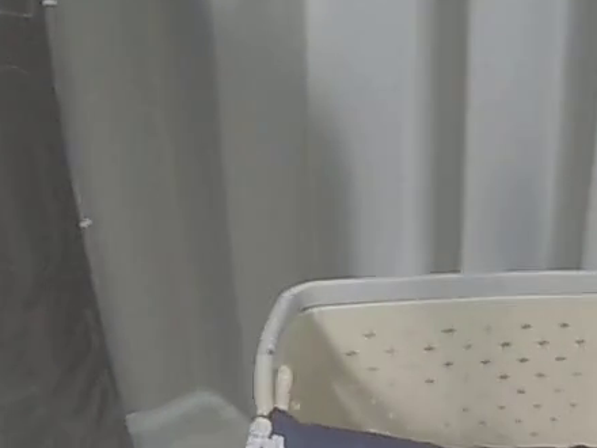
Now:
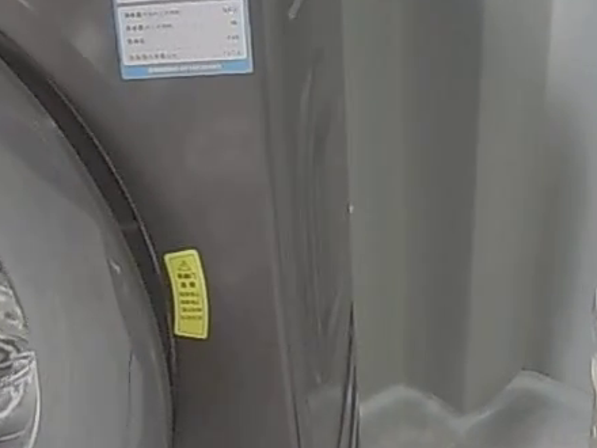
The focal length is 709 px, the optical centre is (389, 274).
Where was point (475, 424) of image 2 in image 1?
hidden
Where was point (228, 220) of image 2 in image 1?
out of view
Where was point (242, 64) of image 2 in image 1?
out of view
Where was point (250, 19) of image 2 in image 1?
out of view
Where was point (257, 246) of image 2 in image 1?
out of view
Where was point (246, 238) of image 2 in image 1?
out of view
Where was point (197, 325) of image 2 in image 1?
out of view
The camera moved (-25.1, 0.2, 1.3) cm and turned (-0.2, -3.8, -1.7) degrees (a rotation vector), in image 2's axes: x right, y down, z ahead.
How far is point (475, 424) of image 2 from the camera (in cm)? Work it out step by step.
Match in image 1: hidden, so can't triangulate
Depth ≈ 104.1 cm
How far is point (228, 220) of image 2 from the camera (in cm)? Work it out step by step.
Match in image 1: out of view, so can't triangulate
Depth ≈ 36.8 cm
